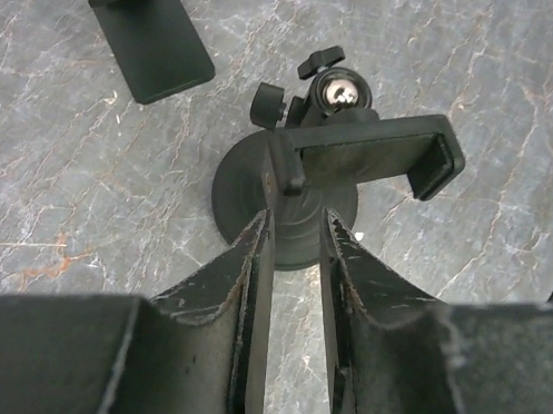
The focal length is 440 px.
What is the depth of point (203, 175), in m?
0.339
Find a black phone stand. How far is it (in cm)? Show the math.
Location: (164, 59)
Edge pixels: (110, 47), (194, 28)
Span in pixels = √((194 − 110)² + (47 − 28)²) = 86 px
Real span ≈ 7.0 cm
Distance = focal length × real span / span in pixels = 440 × 7.0 / 86 = 35.8 cm
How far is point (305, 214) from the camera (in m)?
0.324
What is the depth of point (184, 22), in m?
0.374
